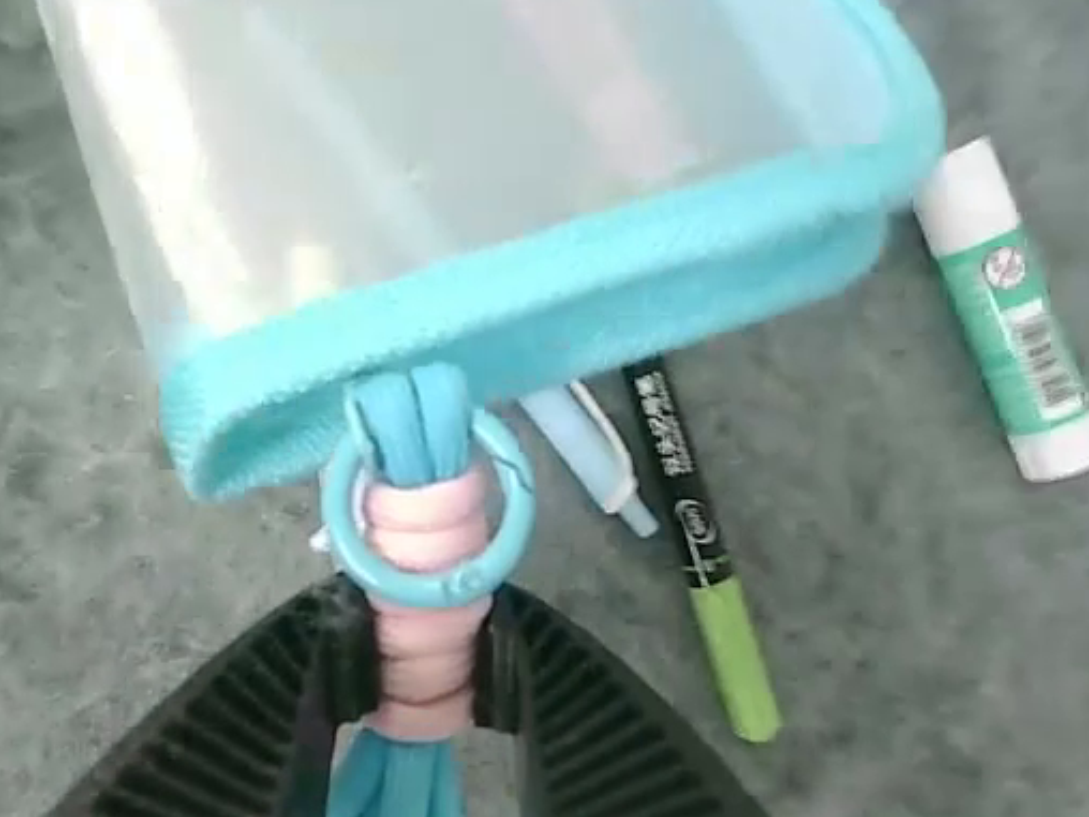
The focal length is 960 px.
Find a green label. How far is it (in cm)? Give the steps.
Pixel: (1008, 312)
Opposite edges: (983, 245), (1052, 425)
Apparent size = √((1052 - 983)² + (425 - 245)²) = 193 px
Physical size ≈ 4.7 cm
Depth = focal length · physical size / apparent size = 960 · 4.7 / 193 = 23.4 cm
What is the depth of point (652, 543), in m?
0.235
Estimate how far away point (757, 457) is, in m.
0.238
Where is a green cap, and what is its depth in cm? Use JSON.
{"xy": [738, 663], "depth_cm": 23.0}
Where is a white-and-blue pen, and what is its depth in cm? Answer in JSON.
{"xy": [586, 455], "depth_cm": 22.3}
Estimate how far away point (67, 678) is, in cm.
21.7
